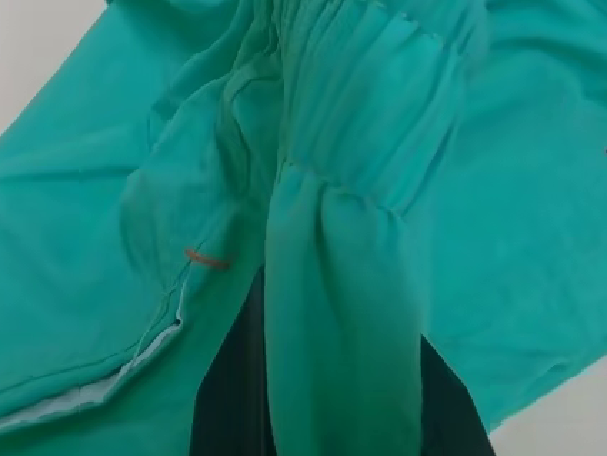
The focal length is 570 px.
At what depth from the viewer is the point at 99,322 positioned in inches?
5.85

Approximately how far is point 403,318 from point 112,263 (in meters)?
0.114

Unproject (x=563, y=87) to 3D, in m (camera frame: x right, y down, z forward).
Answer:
(0.080, -0.043, 0.177)

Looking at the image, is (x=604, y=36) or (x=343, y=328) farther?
(x=604, y=36)

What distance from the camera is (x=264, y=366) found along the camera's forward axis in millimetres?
63

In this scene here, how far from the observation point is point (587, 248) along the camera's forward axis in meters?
0.157

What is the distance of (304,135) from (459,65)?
0.068ft

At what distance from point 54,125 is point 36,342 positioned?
69 mm

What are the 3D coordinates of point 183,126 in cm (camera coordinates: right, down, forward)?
(-3.6, -3.1, 16.7)

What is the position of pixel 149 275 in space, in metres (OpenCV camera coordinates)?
(-0.042, 0.013, 0.152)

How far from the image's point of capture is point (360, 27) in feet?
0.222

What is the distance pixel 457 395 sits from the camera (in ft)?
0.211

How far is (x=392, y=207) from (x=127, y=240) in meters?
0.112

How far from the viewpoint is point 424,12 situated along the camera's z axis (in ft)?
0.224

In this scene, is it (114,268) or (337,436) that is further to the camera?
(114,268)

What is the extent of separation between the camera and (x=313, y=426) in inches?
2.44

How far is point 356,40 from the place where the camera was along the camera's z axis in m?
0.067

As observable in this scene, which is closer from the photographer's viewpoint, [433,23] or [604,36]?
[433,23]

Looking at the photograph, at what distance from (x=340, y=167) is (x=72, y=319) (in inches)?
4.45

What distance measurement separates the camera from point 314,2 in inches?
2.88

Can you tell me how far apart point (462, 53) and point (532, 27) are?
13.2cm
